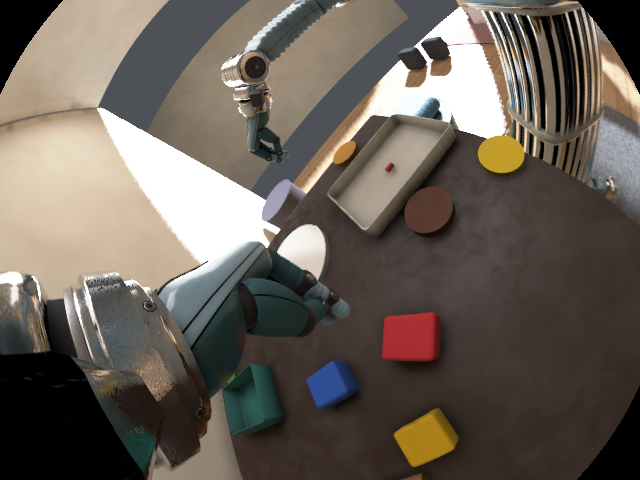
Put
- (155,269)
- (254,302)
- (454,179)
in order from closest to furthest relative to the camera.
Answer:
(254,302) → (454,179) → (155,269)

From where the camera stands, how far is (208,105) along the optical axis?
121.95 inches

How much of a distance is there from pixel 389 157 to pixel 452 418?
40.2cm

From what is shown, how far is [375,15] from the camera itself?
9.211ft

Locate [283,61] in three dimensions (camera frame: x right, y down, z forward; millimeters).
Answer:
(-719, -3516, 3090)

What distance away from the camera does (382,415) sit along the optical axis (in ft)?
0.600

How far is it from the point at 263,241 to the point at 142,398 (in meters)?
1.593

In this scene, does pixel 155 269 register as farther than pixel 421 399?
Yes

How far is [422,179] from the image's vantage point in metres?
0.278

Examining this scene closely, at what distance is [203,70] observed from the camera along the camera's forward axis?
2.651m

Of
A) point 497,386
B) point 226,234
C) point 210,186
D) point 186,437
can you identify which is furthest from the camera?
point 210,186

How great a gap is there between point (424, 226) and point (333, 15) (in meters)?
5.351

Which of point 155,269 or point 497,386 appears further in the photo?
point 155,269

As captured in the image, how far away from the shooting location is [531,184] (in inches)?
6.09

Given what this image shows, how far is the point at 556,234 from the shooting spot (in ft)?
0.394

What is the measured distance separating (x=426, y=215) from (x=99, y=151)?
69.67 inches

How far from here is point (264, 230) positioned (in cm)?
174.0

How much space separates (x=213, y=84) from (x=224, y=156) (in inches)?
60.41

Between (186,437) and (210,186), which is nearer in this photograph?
(186,437)

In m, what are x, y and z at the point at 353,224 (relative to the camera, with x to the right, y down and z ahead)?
(0.058, -0.027, 0.361)

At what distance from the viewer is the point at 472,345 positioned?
0.511 ft

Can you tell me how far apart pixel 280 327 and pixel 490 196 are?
26.8cm

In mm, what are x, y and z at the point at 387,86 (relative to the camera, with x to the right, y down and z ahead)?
(862, -1960, 2115)
